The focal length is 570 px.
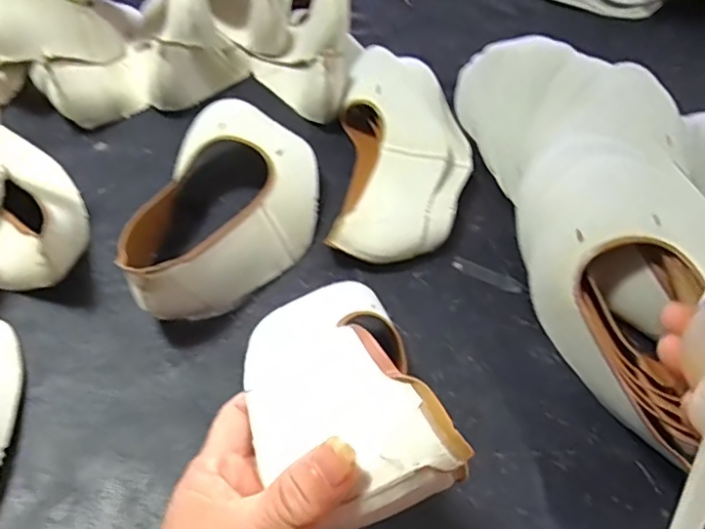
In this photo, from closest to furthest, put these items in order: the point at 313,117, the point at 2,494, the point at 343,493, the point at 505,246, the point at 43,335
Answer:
the point at 343,493
the point at 2,494
the point at 43,335
the point at 505,246
the point at 313,117

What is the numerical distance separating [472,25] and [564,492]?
615mm

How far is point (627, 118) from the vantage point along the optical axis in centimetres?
49.0

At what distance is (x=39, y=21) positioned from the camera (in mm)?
543

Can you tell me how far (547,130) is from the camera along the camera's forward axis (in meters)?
0.524

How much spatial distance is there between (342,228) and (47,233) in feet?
0.747

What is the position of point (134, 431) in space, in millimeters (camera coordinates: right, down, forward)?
(-154, 118, 398)

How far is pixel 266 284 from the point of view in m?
0.491

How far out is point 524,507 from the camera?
0.393 m

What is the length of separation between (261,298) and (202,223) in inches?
3.85

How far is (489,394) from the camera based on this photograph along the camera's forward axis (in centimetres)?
44.6

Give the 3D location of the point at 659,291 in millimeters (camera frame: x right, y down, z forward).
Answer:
(245, 21, 452)

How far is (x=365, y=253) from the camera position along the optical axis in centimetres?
49.4

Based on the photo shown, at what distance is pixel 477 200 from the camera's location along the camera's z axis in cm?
57.7

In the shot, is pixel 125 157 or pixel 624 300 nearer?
pixel 624 300

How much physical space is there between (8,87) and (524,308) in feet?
1.875

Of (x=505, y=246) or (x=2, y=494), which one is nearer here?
(x=2, y=494)

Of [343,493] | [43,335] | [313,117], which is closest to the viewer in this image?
[343,493]

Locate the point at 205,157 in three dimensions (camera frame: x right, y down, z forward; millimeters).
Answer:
(-132, -96, 512)

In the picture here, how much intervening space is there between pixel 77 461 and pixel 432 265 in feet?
1.062

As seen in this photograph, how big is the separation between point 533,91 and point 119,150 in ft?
1.340

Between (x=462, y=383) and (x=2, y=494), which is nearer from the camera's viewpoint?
(x=2, y=494)

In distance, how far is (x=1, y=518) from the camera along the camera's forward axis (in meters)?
0.355
